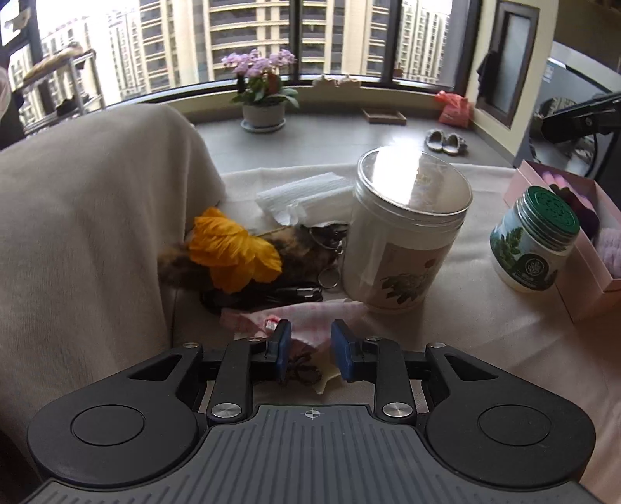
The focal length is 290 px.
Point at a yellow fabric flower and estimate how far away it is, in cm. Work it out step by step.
Position in the image: (238, 258)
Edge pixels: (194, 233), (268, 282)
Size in the image = √((268 - 194)² + (282 - 233)²) = 89 px
Real size ≈ 5.7 cm
Distance from the camera = focal length · real size / size in the image = 290 · 5.7 / 89 = 18.6 cm
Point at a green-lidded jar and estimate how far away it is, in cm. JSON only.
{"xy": [533, 239], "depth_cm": 18.8}
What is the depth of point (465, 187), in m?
0.14
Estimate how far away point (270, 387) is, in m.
0.17
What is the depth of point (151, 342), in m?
0.15
